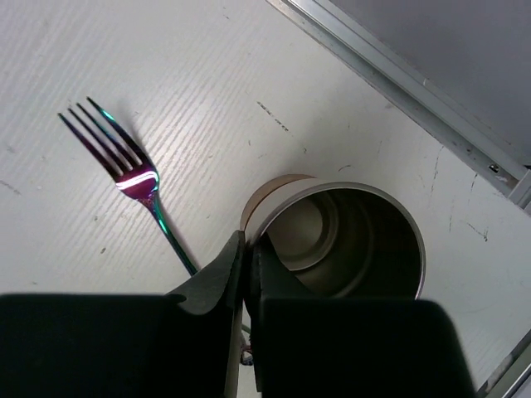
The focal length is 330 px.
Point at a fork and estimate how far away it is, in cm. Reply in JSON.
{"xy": [133, 172], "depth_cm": 20.5}
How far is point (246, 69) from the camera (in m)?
0.202
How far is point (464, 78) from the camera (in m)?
0.220
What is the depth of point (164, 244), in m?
0.216
